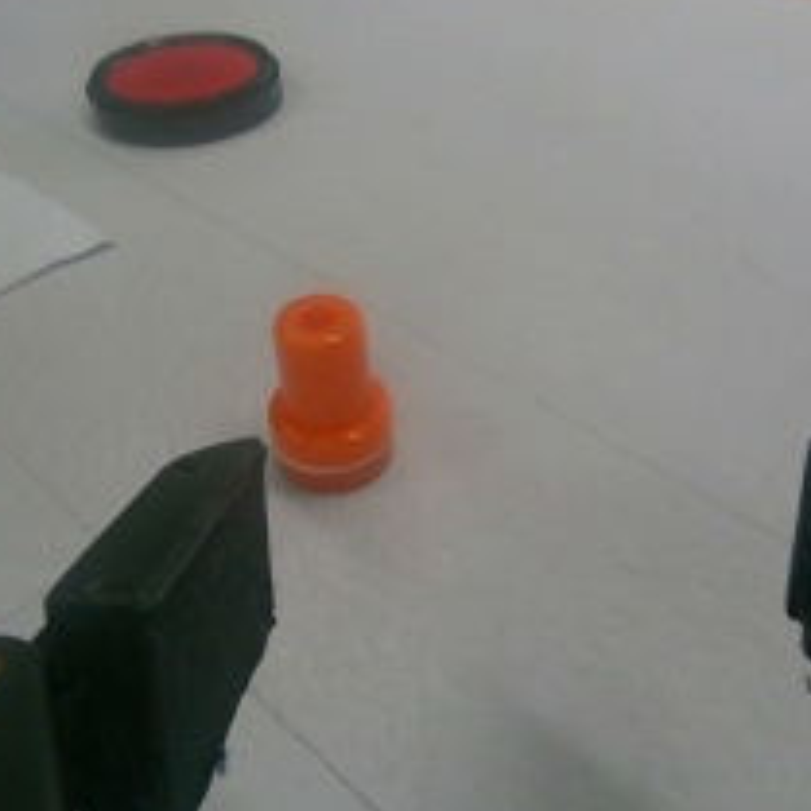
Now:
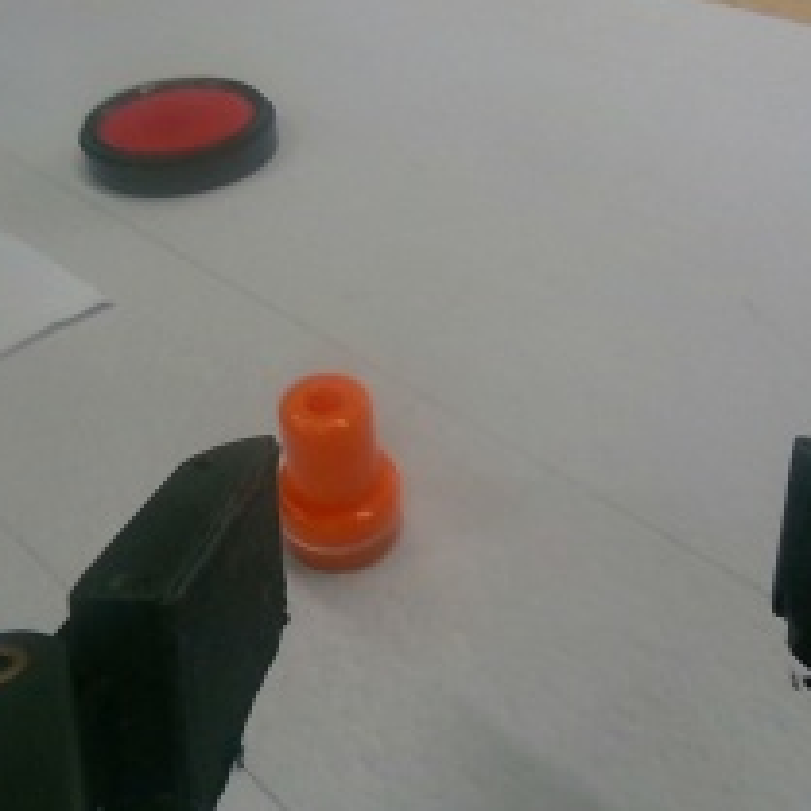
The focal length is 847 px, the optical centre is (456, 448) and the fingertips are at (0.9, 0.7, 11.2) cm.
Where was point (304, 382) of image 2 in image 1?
[299, 301]
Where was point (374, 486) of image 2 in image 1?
[366, 408]
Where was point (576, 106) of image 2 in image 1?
[582, 69]
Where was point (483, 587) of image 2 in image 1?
[473, 512]
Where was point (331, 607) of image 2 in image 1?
[322, 526]
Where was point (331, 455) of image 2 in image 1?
[324, 373]
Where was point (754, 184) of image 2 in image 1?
[760, 146]
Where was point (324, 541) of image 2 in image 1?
[314, 460]
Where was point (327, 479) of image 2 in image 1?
[320, 397]
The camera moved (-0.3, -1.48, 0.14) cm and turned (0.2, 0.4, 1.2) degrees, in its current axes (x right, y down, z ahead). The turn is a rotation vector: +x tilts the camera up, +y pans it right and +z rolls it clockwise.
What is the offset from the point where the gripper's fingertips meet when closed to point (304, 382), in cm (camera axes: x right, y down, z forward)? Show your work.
Same point in image 1: (299, 301)
Lens distortion: small
Corrected for the turn = (299, 301) rotated by (-0.2, -0.4, -1.2) degrees = (290, 307)
Parallax in y = 307 - 382 = -75 px
Pixels from centre = 307 - 448 = -141 px
Depth = (focal length * move down - pixels from centre * move ahead) / parallax = (847 * (-1.48) - (-141) * 0.14) / (-75) = (-1253.56 - (-19.74)) / (-75) = -1233.82 / (-75) = 16.5 cm
Right of the camera = (x - centre x) * depth / focal length = (304 - 456) * 16.5 / 847 = -3.0 cm
Down from the camera = (y - centre y) * depth / focal length = (382 - 448) * 16.5 / 847 = -1.3 cm
Offset = (right, down, depth) - fingertips = (-3.0, -1.3, 16.5) - (0.9, 0.7, 11.2) = (-3.9, -2.0, 5.3) cm
If I closed now, would that point be between the fingertips? no
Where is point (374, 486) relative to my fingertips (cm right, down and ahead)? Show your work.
Same point in image 1: (366, 408)
Lens distortion: small
Corrected for the turn = (366, 408) rotated by (-0.2, -0.4, -1.2) degrees = (359, 413)
Parallax in y = 413 - 486 = -73 px
Pixels from centre = 413 - 448 = -35 px
Depth = (focal length * move down - pixels from centre * move ahead) / parallax = (847 * (-1.48) - (-35) * 0.14) / (-73) = (-1253.56 - (-4.9)) / (-73) = -1248.66 / (-73) = 17.1 cm
Right of the camera = (x - centre x) * depth / focal length = (374 - 456) * 17.1 / 847 = -1.7 cm
Down from the camera = (y - centre y) * depth / focal length = (486 - 448) * 17.1 / 847 = 0.8 cm
Offset = (right, down, depth) - fingertips = (-1.7, 0.8, 17.1) - (0.9, 0.7, 11.2) = (-2.6, 0.1, 5.9) cm
If I closed now, would that point be between the fingertips? no
